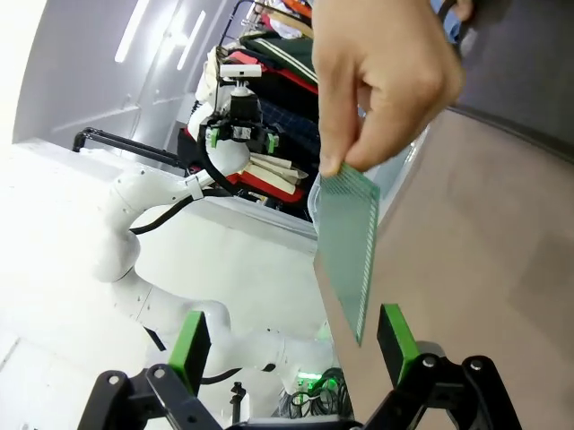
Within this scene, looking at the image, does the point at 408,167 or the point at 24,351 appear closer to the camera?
the point at 408,167

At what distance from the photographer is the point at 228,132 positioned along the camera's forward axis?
0.550 m

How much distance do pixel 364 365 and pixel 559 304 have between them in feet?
1.122

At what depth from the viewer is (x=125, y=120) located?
10.951ft

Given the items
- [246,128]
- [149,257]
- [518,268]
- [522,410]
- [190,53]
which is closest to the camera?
[522,410]

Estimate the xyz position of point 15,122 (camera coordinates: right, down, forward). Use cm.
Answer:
(-169.4, -62.5, 142.9)

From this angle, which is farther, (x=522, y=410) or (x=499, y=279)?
(x=499, y=279)

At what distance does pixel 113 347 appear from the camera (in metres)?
2.156

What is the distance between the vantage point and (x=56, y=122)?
6.349 ft

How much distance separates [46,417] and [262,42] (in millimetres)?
3147

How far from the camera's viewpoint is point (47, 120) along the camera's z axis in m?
1.799

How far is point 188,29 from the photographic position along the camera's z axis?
13.293 feet

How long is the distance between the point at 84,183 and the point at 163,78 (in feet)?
10.486

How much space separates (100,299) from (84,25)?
1.991 meters

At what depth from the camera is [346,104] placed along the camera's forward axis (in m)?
0.178

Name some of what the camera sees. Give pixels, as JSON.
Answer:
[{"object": "PCB", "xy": [350, 252]}]

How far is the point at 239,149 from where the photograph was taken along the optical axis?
717mm

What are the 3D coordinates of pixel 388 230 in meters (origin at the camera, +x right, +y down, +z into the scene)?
(0.186, 0.015, 0.578)
